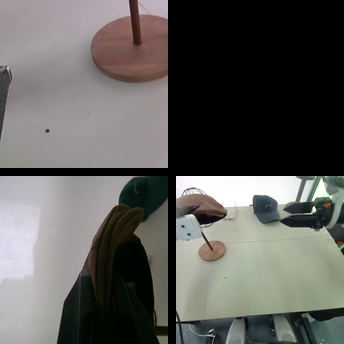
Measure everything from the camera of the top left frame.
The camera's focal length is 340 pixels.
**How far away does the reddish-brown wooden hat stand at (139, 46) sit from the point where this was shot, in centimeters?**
roughly 51.7 centimeters

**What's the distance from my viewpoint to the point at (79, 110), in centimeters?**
roughly 46.4 centimeters

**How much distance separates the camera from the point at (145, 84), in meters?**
roughly 0.473 meters

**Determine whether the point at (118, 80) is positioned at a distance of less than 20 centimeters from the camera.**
no

